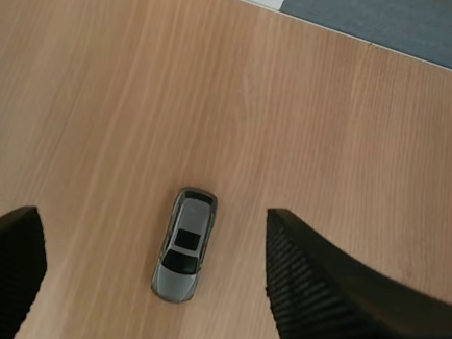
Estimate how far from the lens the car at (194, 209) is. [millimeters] Around 242 millimeters
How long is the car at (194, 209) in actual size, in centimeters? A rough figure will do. Around 7 centimeters
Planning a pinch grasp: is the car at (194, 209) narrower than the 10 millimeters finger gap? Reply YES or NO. NO
